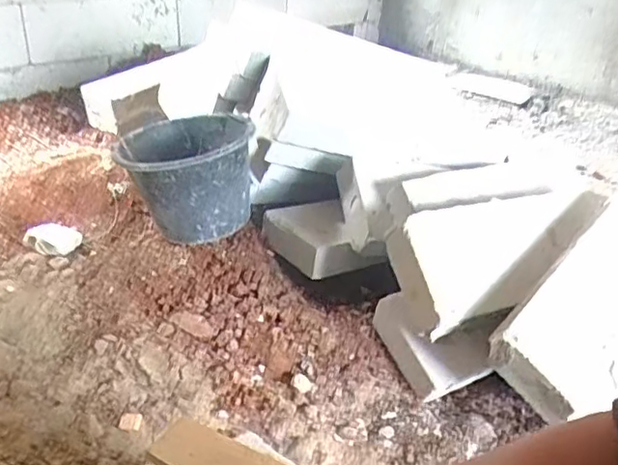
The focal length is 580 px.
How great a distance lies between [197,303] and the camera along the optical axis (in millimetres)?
1114

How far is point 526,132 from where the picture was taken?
235.2cm

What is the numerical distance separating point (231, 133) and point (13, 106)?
1093 millimetres

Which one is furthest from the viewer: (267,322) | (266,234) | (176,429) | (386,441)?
(266,234)

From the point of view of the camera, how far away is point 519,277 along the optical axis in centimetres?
102.7

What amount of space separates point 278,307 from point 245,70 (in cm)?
54.8

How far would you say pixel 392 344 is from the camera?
44.49 inches

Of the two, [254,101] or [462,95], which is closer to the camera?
[254,101]

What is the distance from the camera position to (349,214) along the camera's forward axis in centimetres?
116.6

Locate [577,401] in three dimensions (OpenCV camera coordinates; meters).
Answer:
(0.393, 0.247, 0.837)

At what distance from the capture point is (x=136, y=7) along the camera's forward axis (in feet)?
7.30

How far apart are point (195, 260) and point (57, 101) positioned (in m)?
1.18

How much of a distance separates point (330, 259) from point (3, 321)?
0.64m

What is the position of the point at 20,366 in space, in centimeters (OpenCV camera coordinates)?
(-51.4, 24.0, 105.1)

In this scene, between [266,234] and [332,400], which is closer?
[332,400]

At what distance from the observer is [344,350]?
1.07 metres

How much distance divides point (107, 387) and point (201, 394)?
16.5cm

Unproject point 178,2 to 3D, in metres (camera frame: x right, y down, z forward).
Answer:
(-0.505, -0.887, 2.272)

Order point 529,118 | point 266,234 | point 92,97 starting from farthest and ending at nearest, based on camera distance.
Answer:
point 529,118 > point 92,97 > point 266,234

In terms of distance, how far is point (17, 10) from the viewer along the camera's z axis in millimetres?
1955

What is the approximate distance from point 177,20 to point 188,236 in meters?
1.44

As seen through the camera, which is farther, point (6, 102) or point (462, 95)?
point (462, 95)

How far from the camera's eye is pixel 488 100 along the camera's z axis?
260.0cm
